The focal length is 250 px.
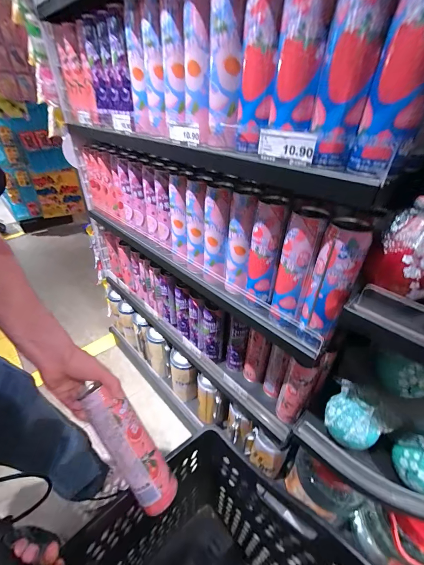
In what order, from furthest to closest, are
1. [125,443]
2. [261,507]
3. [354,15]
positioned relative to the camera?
[261,507], [125,443], [354,15]

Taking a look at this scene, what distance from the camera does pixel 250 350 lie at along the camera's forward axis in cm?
71.8

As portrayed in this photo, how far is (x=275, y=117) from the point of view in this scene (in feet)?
1.199

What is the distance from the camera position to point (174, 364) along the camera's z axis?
0.939 meters

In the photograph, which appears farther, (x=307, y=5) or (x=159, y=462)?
(x=159, y=462)

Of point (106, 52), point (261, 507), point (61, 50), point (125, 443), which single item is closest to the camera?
point (125, 443)

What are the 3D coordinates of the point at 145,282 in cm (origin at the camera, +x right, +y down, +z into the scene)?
(-25.5, -0.1, 98.1)

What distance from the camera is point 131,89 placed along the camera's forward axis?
1.982 feet

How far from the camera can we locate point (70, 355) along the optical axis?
0.377m

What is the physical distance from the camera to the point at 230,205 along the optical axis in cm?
50.0

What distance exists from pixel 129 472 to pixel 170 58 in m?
0.728

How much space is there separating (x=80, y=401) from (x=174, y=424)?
36.80 inches

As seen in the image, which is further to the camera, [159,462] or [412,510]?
[412,510]

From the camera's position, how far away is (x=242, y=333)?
0.717 meters

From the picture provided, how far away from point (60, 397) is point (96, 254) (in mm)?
952

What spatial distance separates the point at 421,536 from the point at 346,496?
14.6cm

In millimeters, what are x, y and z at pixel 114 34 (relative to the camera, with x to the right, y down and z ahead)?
(-225, -569, 585)

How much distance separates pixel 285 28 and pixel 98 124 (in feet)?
2.163

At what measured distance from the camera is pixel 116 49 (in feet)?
1.960

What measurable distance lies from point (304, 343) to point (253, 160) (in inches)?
13.24

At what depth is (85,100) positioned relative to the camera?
79.7 cm

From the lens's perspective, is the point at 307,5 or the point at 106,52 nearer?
the point at 307,5

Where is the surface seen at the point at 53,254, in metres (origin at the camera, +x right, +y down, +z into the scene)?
(-1.527, -0.272, 2.453)
